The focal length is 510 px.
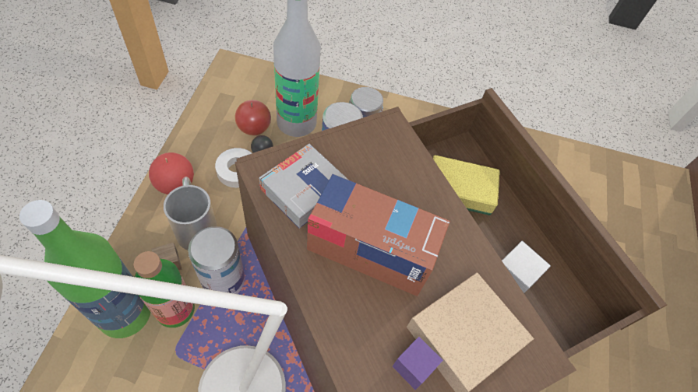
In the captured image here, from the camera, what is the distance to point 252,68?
1030mm

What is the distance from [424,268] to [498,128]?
0.340 metres

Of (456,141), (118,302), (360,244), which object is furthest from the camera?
(456,141)

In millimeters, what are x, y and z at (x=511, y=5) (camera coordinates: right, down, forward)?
(821, -963, 2565)

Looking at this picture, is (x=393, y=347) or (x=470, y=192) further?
(x=470, y=192)

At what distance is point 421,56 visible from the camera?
7.592ft

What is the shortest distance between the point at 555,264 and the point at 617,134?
1.709 metres

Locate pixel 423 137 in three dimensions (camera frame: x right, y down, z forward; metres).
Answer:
(0.116, -0.092, 0.793)

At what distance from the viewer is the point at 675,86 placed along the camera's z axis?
2.362 meters

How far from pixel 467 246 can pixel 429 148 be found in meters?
0.242

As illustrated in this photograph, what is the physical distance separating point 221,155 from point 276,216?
1.041 ft

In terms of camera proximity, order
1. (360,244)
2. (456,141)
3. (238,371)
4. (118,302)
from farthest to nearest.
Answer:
(456,141) → (238,371) → (118,302) → (360,244)

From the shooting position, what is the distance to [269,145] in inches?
35.24

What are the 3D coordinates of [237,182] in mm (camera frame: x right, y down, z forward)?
(-191, -23, 867)

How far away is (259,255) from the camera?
30.57 inches

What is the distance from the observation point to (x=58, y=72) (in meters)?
2.070

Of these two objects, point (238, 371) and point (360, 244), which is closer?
point (360, 244)

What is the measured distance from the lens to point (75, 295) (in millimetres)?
584

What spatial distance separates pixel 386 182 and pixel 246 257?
28.7cm

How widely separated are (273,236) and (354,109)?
1.039 feet

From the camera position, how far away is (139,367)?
71.3 centimetres

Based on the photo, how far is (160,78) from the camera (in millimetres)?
2064

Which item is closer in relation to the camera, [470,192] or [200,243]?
[200,243]
